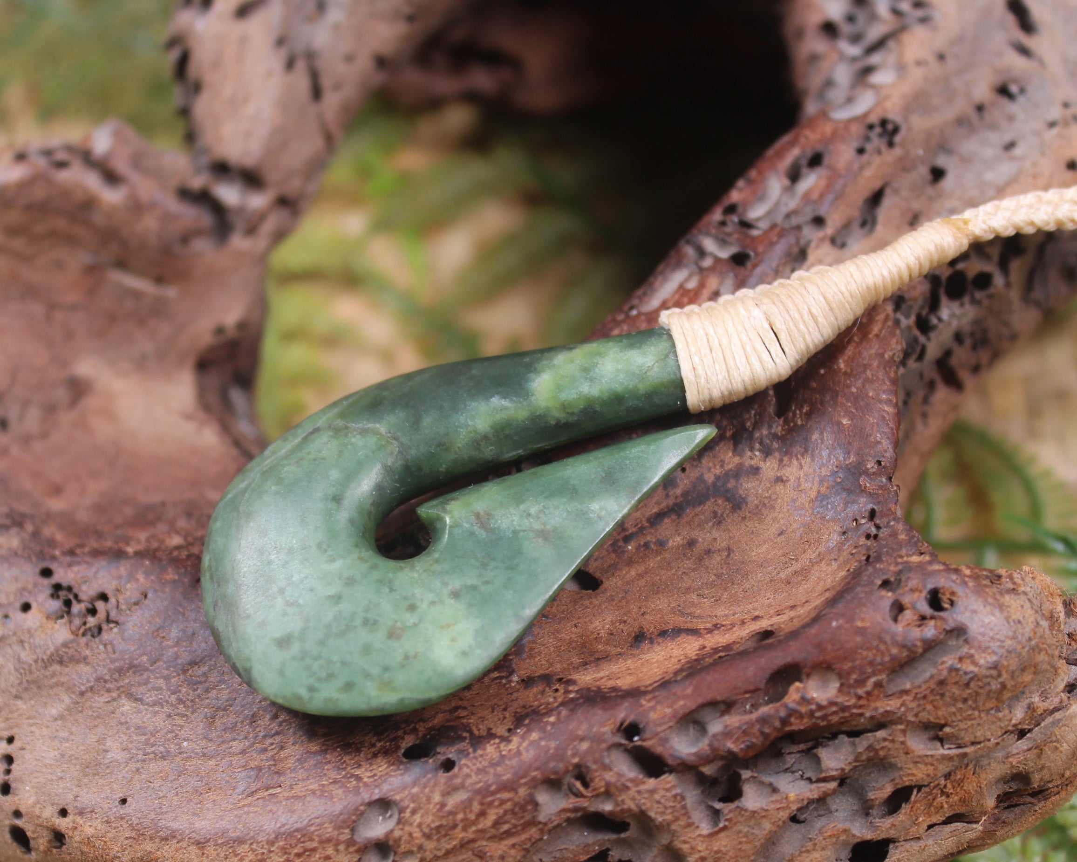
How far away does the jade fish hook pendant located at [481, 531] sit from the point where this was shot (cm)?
10.8 cm.
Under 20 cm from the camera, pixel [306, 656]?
Yes.
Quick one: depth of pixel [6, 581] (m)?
0.118 m.
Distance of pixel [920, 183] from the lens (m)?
0.128 m.
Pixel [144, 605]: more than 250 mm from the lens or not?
No.
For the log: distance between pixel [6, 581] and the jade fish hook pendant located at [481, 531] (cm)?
4.4 cm.
